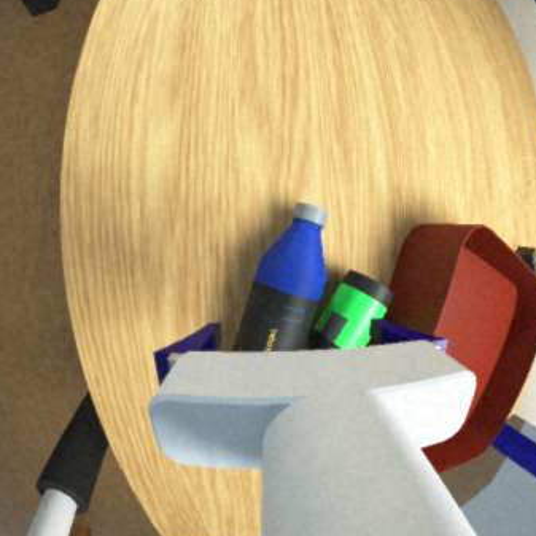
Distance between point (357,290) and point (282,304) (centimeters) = 7.6
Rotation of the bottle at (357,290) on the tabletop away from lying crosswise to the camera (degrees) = 58
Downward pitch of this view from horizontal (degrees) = 75
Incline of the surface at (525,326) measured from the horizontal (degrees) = 90
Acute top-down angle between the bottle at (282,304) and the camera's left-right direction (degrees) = 72
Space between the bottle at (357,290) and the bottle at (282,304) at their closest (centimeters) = 1.1
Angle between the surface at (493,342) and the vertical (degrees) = 89
